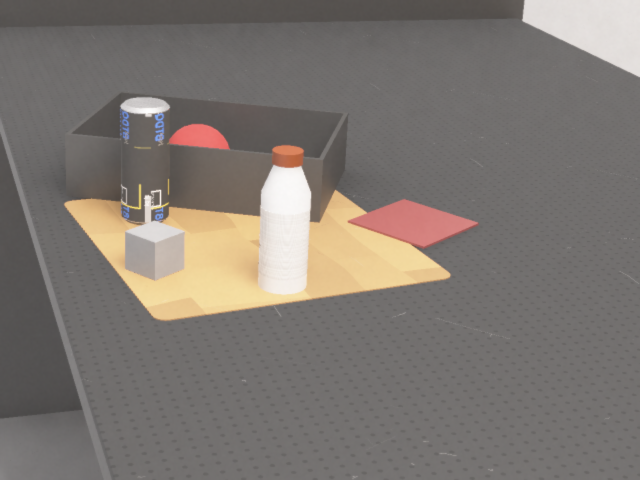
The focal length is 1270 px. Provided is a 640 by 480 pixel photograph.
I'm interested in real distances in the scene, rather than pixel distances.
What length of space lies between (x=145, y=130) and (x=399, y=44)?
1.039 metres

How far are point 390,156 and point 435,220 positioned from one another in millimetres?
249

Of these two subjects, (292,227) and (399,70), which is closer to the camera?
(292,227)

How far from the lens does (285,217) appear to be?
1.229m

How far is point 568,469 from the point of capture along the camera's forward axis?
0.982 m

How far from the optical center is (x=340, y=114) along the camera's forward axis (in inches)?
63.07

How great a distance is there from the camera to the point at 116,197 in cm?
147.8

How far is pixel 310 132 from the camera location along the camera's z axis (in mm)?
1617

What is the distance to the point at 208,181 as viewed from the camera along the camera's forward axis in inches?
57.18

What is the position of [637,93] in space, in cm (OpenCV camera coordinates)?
(51.8, -23.9, 207.8)

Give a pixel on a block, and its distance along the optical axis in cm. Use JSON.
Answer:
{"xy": [154, 250], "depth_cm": 126.0}

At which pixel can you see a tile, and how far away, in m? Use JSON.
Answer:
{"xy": [413, 223], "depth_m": 1.454}

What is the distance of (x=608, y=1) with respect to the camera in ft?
14.388

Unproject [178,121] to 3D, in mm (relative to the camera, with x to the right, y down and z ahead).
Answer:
(-182, -153, 1641)

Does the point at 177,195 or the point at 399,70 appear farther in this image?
the point at 399,70

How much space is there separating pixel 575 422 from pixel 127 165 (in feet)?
1.926

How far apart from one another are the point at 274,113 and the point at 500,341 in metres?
0.548

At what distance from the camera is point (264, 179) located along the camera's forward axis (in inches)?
56.71

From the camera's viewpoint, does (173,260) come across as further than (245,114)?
No
